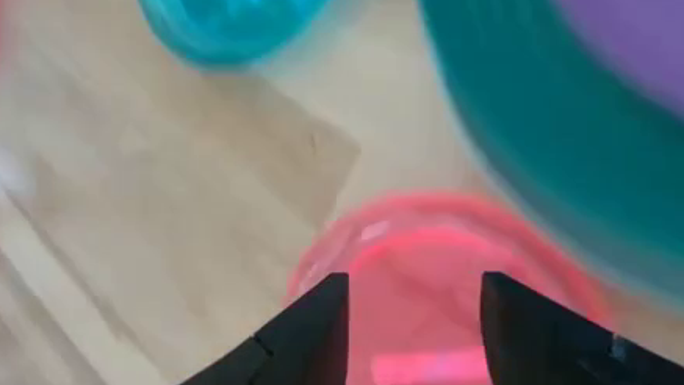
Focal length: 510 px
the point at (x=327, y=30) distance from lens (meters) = 0.250
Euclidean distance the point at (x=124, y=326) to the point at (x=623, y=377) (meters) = 0.330
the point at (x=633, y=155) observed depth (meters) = 0.171
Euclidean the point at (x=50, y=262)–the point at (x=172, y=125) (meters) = 0.158
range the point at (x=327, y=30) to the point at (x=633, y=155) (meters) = 0.149
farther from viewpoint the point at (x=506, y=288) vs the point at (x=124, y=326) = point at (x=124, y=326)
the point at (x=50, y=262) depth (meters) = 0.374
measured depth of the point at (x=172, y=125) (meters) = 0.307
